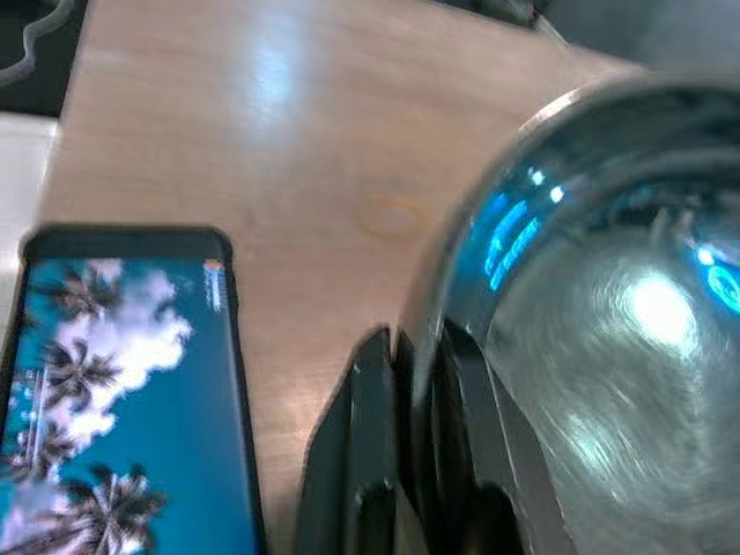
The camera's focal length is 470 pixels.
Q: Going by depth from the camera, is pixel [478, 449] the nearer one relative to pixel [698, 459]? Reply YES or NO.
A: YES
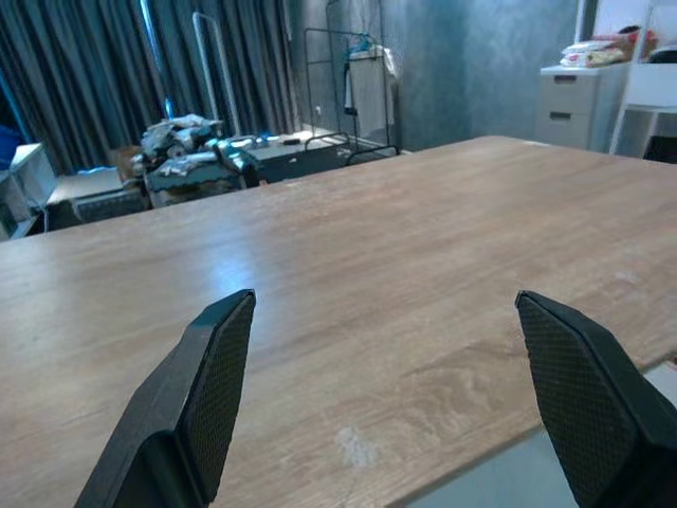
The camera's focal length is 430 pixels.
Q: Going by depth from the camera, is pixel [154, 384] the nearer one relative to pixel [331, 447]? Reply YES or NO.
A: YES
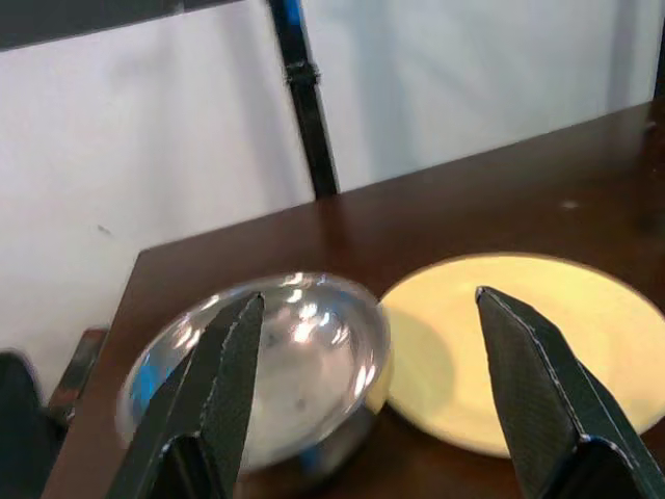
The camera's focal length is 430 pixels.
Q: Going by depth from the camera, is pixel [497, 279] the nearer one relative to pixel [619, 35]? Reply YES or NO.
A: YES
